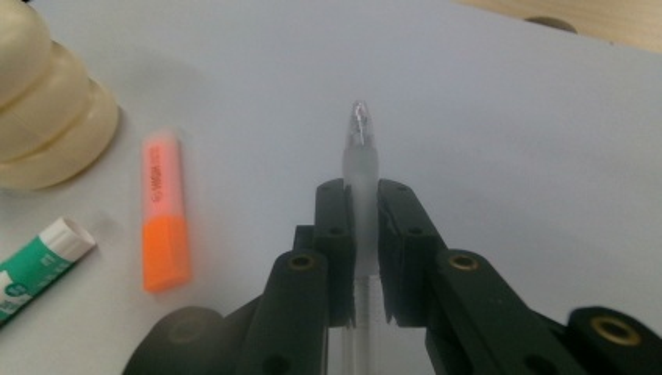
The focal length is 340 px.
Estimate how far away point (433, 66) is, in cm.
24.9
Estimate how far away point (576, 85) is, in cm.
21.9
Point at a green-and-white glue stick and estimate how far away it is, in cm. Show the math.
Pixel: (35, 266)
Opposite edges: (21, 251), (48, 283)
Apparent size = √((48 − 21)² + (283 − 251)²) = 42 px
Actual size ≈ 2.3 cm
Distance from the camera = focal length × actual size / apparent size = 340 × 2.3 / 42 = 18.6 cm
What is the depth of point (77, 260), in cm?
21.2
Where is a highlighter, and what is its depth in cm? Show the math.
Pixel: (166, 260)
Opposite edges: (144, 212), (183, 209)
Apparent size = √((183 − 144)² + (212 − 209)²) = 39 px
Actual size ≈ 2.3 cm
Distance from the camera = focal length × actual size / apparent size = 340 × 2.3 / 39 = 20.1 cm
